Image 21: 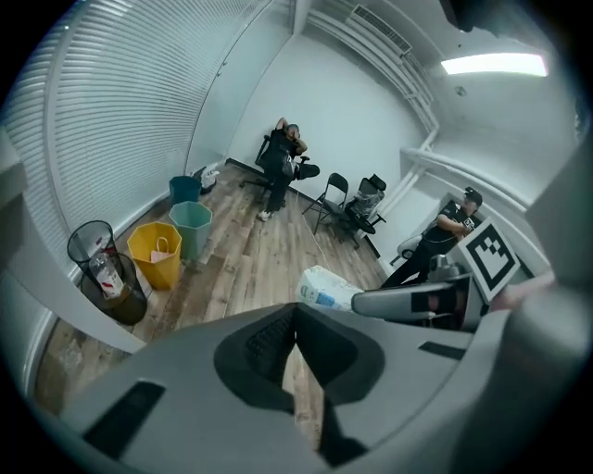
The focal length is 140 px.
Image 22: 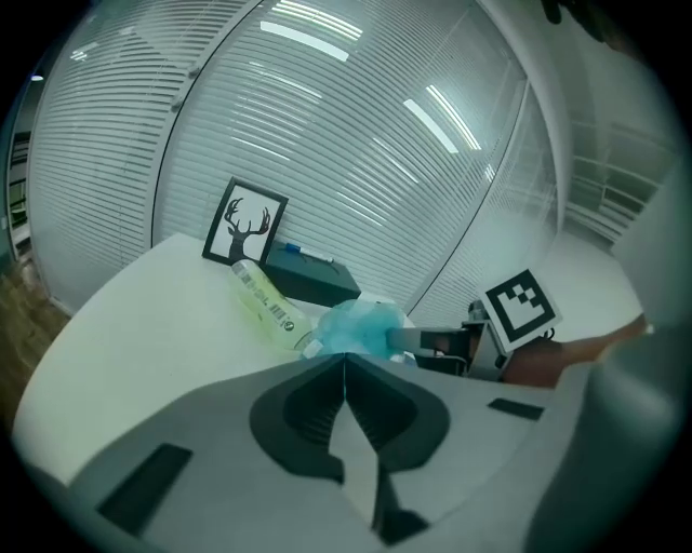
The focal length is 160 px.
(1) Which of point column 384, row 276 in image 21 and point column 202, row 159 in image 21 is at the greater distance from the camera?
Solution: Looking at point column 384, row 276 in image 21 and point column 202, row 159 in image 21, the one further back is point column 384, row 276 in image 21.
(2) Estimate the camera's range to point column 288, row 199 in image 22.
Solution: Judging by eye, point column 288, row 199 in image 22 is 36 cm from the camera.
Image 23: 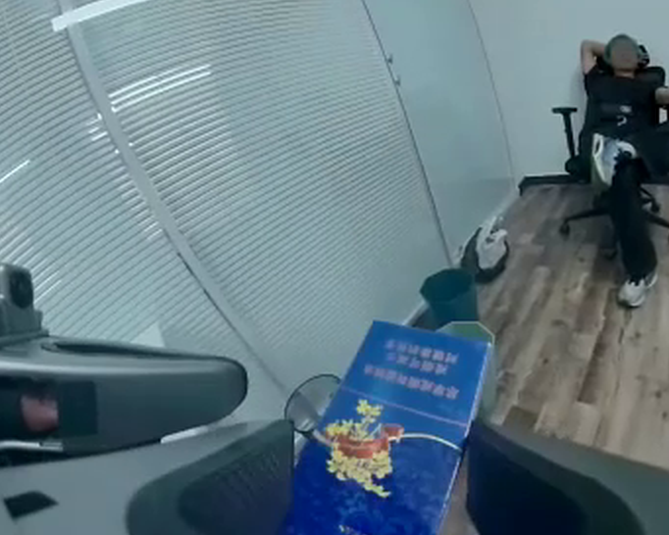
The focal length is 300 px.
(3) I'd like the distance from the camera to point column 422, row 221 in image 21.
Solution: Measured from the camera, point column 422, row 221 in image 21 is 199 cm away.
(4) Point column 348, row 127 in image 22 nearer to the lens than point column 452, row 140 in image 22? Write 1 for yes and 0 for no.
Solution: 1
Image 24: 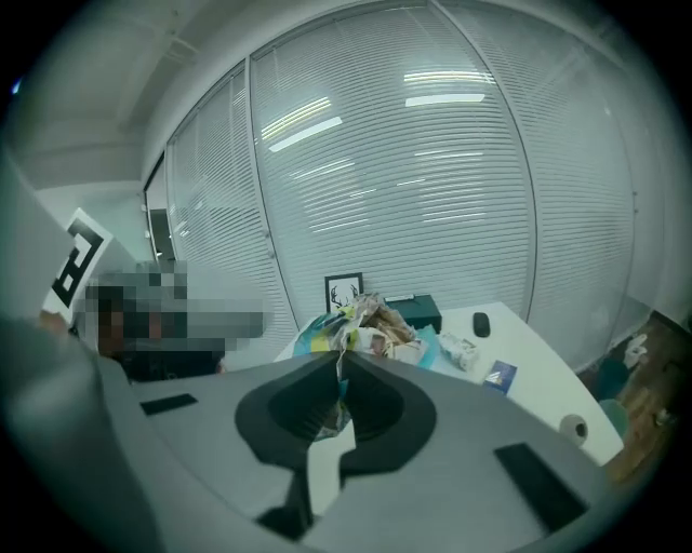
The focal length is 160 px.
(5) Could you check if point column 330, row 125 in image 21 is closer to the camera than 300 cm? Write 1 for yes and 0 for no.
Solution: 1
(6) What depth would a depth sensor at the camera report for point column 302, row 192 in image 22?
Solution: Point column 302, row 192 in image 22 is at a depth of 40 cm.
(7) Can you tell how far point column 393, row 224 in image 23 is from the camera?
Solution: Point column 393, row 224 in image 23 lies at roughly 130 cm from the camera.
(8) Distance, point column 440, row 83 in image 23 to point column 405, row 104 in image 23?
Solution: The actual distance between point column 440, row 83 in image 23 and point column 405, row 104 in image 23 is close to 36 cm.
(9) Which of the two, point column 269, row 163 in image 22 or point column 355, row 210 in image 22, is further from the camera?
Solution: Of the pair point column 269, row 163 in image 22 and point column 355, row 210 in image 22, the one farther out is point column 355, row 210 in image 22.
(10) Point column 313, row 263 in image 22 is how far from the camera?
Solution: Point column 313, row 263 in image 22 has a depth from the camera of 41 cm.
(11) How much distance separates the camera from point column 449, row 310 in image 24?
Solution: Looking through the camera, point column 449, row 310 in image 24 is about 56 cm away.
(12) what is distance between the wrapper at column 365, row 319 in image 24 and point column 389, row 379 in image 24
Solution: A straight line from the wrapper at column 365, row 319 in image 24 to point column 389, row 379 in image 24 would be 6 cm long.
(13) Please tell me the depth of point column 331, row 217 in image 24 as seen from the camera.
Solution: Looking through the camera, point column 331, row 217 in image 24 is about 59 cm away.
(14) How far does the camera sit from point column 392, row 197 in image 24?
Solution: Seen from the camera, point column 392, row 197 in image 24 lies at a depth of 52 cm.
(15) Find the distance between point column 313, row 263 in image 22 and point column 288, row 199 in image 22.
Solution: The vector from point column 313, row 263 in image 22 to point column 288, row 199 in image 22 has a length of 18 cm.
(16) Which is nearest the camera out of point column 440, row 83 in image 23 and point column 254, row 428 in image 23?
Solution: When point column 440, row 83 in image 23 and point column 254, row 428 in image 23 are compared by distance to the camera, the closer is point column 254, row 428 in image 23.
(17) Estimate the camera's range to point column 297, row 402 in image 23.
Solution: The estimated depth of point column 297, row 402 in image 23 from the camera is 104 cm.
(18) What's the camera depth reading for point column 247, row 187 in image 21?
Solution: The z-distance from the camera to point column 247, row 187 in image 21 is 181 cm.
